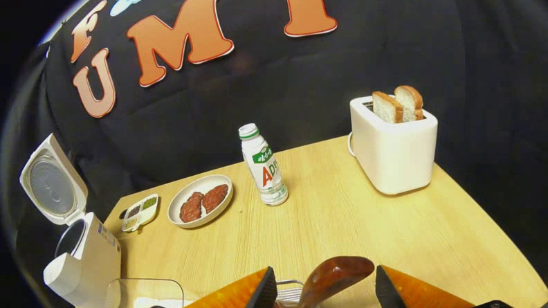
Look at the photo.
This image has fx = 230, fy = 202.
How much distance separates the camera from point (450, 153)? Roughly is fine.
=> 70 cm
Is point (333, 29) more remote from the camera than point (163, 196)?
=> no
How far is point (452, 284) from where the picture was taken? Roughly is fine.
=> 17 cm
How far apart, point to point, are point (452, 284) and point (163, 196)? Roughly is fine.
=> 82 cm
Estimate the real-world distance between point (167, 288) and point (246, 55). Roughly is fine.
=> 70 cm
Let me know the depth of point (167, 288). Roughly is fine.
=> 33 cm
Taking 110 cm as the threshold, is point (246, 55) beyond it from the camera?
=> no
